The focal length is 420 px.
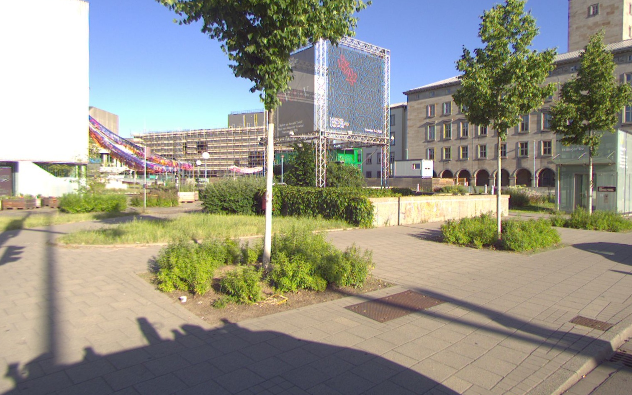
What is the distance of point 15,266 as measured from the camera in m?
6.70

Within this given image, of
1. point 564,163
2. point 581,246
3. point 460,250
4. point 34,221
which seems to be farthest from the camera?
point 564,163

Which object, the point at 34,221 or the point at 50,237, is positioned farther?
the point at 34,221

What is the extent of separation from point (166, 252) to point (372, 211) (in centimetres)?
773

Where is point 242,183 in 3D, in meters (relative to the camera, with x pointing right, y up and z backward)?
(-3.07, 0.57, -17.56)

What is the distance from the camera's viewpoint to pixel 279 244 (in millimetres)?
6910

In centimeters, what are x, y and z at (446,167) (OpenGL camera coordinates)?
(2468, 557, -7805)

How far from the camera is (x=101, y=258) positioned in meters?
7.33

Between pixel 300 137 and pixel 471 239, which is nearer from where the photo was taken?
pixel 471 239

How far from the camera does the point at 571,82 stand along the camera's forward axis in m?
15.3

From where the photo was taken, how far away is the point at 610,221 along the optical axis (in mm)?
14334

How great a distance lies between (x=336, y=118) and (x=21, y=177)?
21.0 metres

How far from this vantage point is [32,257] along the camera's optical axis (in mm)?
7491

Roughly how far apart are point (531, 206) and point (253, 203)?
56.2ft

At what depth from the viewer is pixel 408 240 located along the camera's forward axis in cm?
1014

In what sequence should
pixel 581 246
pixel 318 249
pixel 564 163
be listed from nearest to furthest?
1. pixel 318 249
2. pixel 581 246
3. pixel 564 163

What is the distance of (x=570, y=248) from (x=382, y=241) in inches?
168

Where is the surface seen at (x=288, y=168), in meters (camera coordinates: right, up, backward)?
(-1.55, 1.58, -23.74)

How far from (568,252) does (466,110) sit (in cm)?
412

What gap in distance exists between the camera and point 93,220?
1573 cm

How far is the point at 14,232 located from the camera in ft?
38.0

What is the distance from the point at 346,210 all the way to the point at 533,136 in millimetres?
62987

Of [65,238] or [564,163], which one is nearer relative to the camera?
[65,238]
